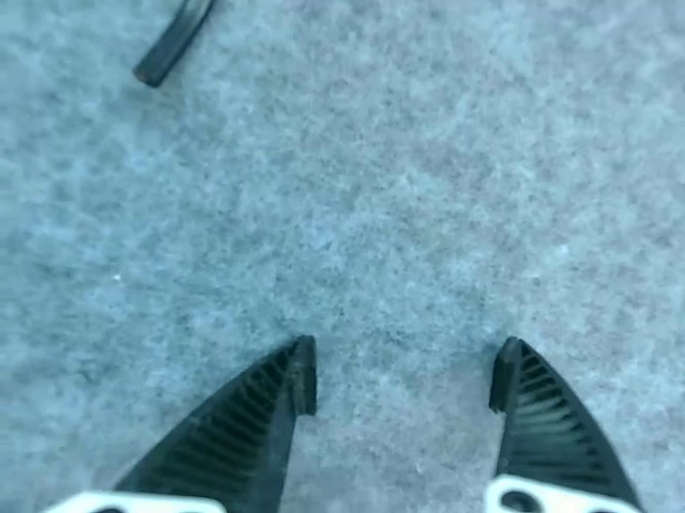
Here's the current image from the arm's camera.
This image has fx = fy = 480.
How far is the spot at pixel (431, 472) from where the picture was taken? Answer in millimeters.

123 millimeters

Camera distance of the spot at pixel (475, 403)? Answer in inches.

4.8 inches

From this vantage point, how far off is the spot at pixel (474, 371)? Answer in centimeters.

12.1 centimeters

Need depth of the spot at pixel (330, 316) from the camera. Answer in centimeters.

11.7 centimeters

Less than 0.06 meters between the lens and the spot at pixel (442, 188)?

no

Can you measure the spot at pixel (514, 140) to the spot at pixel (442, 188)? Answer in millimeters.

21 millimeters

